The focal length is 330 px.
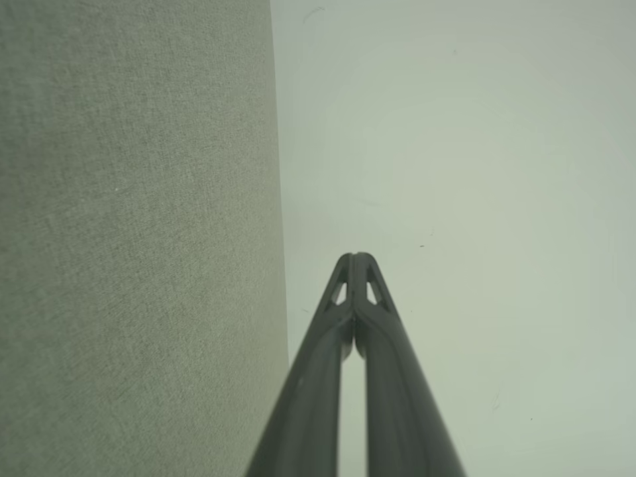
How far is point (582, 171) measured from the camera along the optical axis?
0.49 meters

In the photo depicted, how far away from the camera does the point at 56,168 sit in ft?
0.38

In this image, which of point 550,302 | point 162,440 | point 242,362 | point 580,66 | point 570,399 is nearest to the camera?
point 162,440

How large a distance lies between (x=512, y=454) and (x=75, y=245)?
1.00 metres

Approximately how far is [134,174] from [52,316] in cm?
6.3

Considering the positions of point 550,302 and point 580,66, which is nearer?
point 580,66

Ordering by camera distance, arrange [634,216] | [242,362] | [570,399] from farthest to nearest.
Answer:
[570,399] > [634,216] > [242,362]

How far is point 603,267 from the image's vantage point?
21.34 inches

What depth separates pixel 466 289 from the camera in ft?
2.08

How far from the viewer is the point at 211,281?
0.21m

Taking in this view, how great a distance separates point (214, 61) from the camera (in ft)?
0.63

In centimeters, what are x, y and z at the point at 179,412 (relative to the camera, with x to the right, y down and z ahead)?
(-8.3, 10.5, 20.2)

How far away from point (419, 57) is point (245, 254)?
1.443ft

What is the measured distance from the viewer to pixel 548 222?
0.54 meters

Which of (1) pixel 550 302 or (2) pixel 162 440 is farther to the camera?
(1) pixel 550 302

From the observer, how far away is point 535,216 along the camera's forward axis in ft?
1.78

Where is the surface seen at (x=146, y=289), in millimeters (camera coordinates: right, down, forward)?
(-83, 25, 163)

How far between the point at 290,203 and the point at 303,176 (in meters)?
0.06

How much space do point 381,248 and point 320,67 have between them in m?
0.35

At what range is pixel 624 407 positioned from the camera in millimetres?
642

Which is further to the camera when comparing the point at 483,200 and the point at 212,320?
the point at 483,200

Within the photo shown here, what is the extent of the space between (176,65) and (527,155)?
554mm

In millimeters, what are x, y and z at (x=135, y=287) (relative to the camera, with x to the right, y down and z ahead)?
(-85, 23, 157)
